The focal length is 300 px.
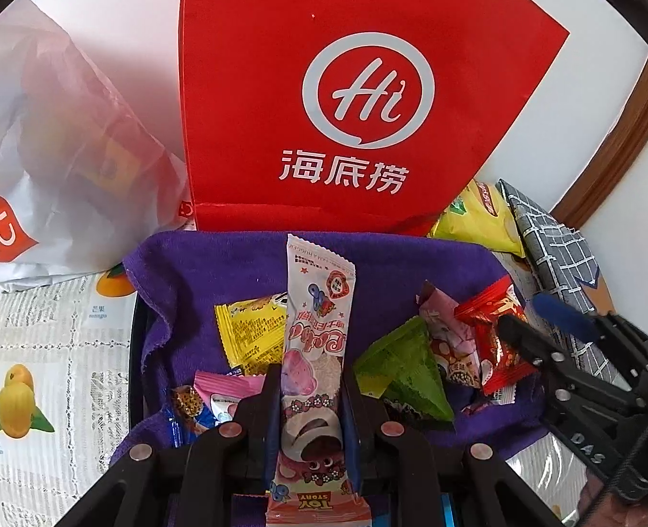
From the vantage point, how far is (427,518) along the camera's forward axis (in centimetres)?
4.1

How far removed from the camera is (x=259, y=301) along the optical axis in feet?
0.60

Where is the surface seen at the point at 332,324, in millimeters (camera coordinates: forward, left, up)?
(118, -3, -25)

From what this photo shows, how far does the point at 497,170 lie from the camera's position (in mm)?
394

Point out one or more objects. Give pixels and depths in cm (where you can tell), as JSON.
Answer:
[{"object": "yellow packet", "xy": [252, 335], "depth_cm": 17.7}, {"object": "green triangular packet", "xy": [406, 373], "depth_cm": 17.9}, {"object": "white plastic bag", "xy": [27, 147]}, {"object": "small chocolate-chip cookie pack", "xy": [187, 404], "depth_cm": 15.2}, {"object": "purple cloth", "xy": [228, 263], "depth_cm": 22.3}, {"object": "long pink snack stick", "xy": [315, 373], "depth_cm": 10.4}]

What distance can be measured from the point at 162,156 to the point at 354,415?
240 millimetres

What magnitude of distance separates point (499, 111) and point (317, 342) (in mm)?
200

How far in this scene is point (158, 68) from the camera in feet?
0.65

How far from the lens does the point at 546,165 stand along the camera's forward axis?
15.60 inches

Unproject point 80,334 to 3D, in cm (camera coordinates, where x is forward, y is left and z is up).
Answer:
(16.9, 19.2, -5.0)

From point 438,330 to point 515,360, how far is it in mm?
64

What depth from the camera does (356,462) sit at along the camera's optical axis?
0.07 meters

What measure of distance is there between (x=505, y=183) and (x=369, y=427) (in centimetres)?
46.6

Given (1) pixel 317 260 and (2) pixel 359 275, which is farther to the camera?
(2) pixel 359 275

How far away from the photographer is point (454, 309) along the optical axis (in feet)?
0.63

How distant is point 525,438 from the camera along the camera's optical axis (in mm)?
171

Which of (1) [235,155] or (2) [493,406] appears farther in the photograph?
(2) [493,406]

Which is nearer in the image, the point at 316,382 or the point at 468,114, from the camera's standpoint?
the point at 316,382
